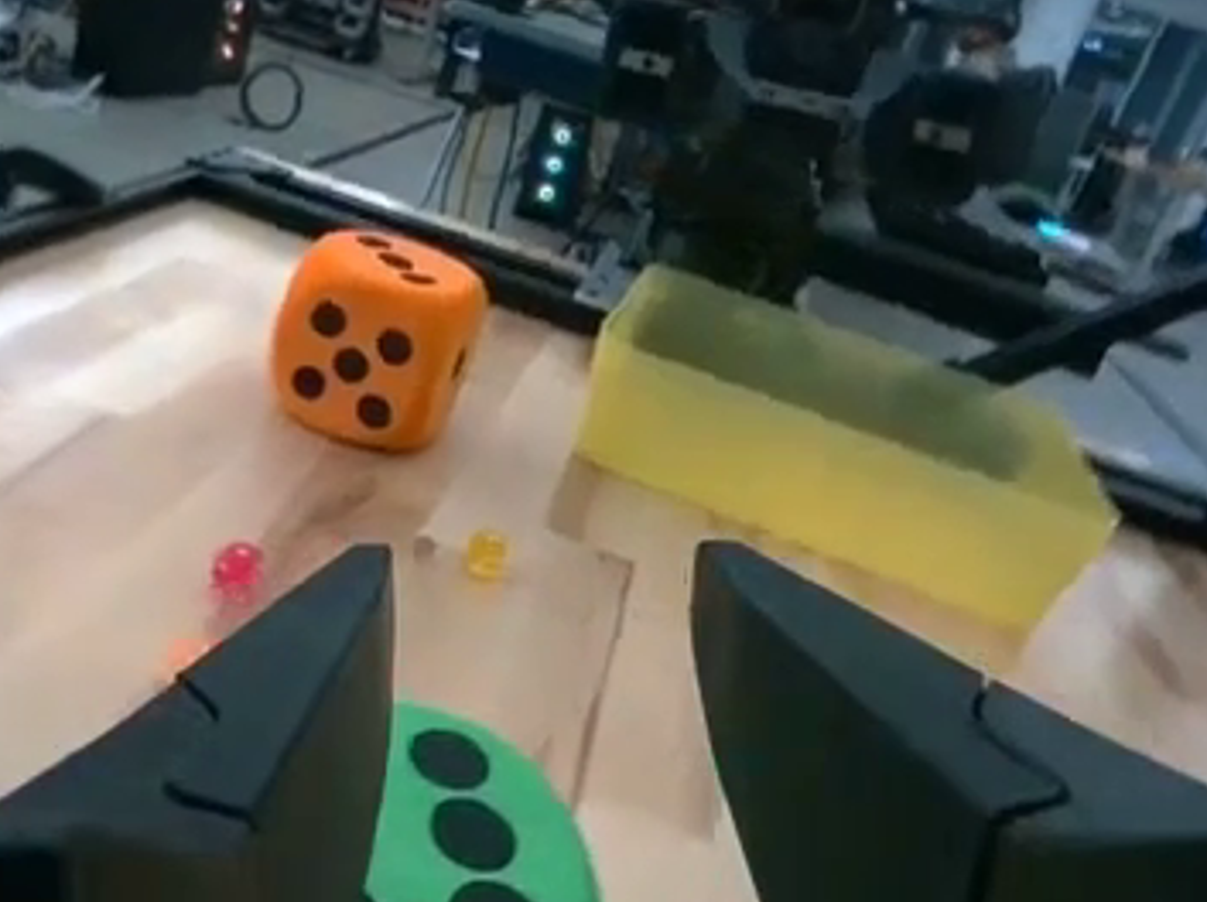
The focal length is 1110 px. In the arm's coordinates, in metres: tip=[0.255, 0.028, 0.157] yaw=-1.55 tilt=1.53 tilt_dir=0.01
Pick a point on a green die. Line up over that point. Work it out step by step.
Green die: at (483, 896)
Where the gripper would land: below the picture
Error right in the picture ≈ 0.021 m
Error up in the picture ≈ 0.050 m
Picture right, in the arm's axes = (cos(yaw), sin(yaw)) = (cos(-1.55), sin(-1.55)) = (0.021, -1.000)
Picture up, in the arm's axes = (-sin(yaw), cos(yaw)) = (1.000, 0.021)
Move = error right × picture right + error up × picture up = 0.021 × (0.021, -1.000) + 0.050 × (1.000, 0.021) = (0.050, -0.020) m
Goal = tip + move = (0.255, 0.028) + (0.050, -0.020) = (0.305, 0.008) m
Length of the move = √(0.050² + (-0.020)²) = 0.054 m
Lined up to begin with (within 0.02 m)? 0.054 ≥ 0.02, so no
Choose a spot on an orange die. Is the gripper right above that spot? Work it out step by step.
Orange die: at (384, 305)
Where the gripper would land: below the picture
Error right in the picture ≈ -0.015 m
Error up in the picture ≈ 0.374 m
Picture right, in the arm's axes = (cos(yaw), sin(yaw)) = (cos(-1.55), sin(-1.55)) = (0.021, -1.000)
Picture up, in the arm's axes = (-sin(yaw), cos(yaw)) = (1.000, 0.021)
Move = error right × picture right + error up × picture up = -0.015 × (0.021, -1.000) + 0.374 × (1.000, 0.021) = (0.374, 0.023) m
Goal = tip + move = (0.255, 0.028) + (0.374, 0.023) = (0.629, 0.051) m
Length of the move = √(0.374² + 0.023²) = 0.375 m
Lined up (within 0.02 m)? 0.375 ≥ 0.02, so no
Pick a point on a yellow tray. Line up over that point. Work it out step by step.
Yellow tray: at (832, 442)
Where the gripper would land: below the picture
Error right in the picture ≈ 0.205 m
Error up in the picture ≈ 0.381 m
Picture right, in the arm's axes = (cos(yaw), sin(yaw)) = (cos(-1.55), sin(-1.55)) = (0.021, -1.000)
Picture up, in the arm's axes = (-sin(yaw), cos(yaw)) = (1.000, 0.021)
Move = error right × picture right + error up × picture up = 0.205 × (0.021, -1.000) + 0.381 × (1.000, 0.021) = (0.385, -0.197) m
Goal = tip + move = (0.255, 0.028) + (0.385, -0.197) = (0.640, -0.169) m
Length of the move = √(0.385² + (-0.197)²) = 0.432 m
Lined up to begin with (within 0.02 m)? 0.432 ≥ 0.02, so no
